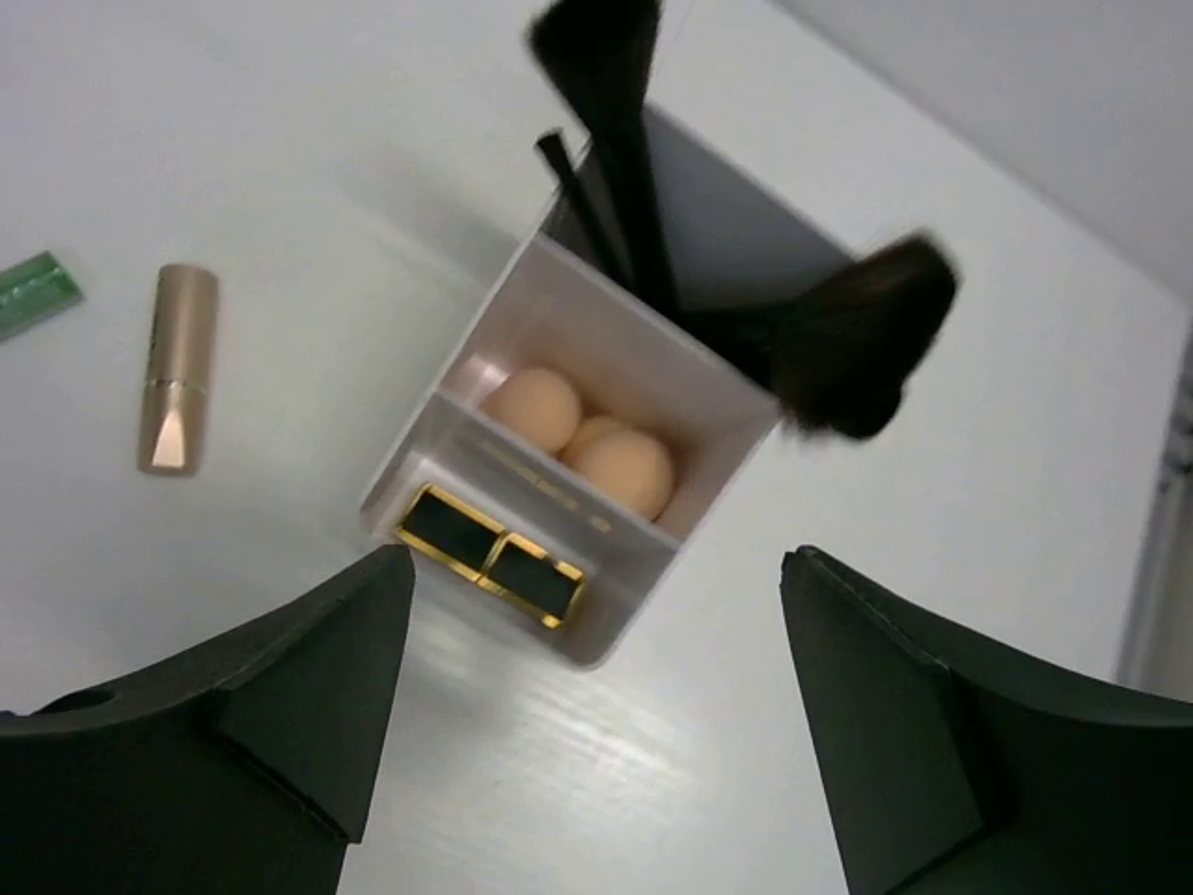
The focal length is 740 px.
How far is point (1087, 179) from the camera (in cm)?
42.8
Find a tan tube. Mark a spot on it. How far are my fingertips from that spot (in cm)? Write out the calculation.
Where the fingertips would meet: at (596, 563), depth ≈ 14.9 cm
Tan tube: at (172, 411), depth ≈ 26.5 cm
Ahead = object depth − fingertip depth = 26.5 − 14.9 = 11.6 cm
Right of the fingertips ≈ -15.7 cm
Down from the fingertips ≈ -3.8 cm
Straight-line distance = √(ahead² + right² + down²) = √(11.6² + (-15.7)² + (-3.8)²) = 19.9 cm
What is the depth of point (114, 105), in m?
0.299
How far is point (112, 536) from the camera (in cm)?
26.6
